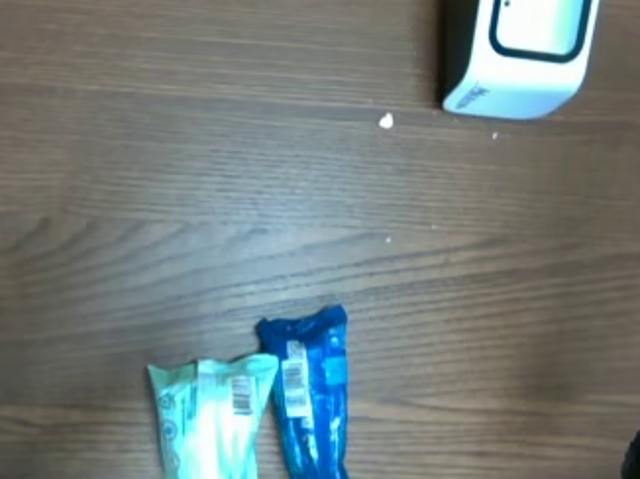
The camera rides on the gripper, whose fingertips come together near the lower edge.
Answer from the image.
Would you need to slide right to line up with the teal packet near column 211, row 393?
no

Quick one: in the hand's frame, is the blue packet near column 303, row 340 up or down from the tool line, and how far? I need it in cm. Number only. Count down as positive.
17.6

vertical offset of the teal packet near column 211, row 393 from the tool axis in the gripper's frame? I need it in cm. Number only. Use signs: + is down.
19.0

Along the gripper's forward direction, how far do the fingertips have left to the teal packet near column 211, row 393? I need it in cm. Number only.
24.3

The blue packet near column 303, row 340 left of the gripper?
no

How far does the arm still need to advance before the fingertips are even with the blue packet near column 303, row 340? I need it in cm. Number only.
28.0

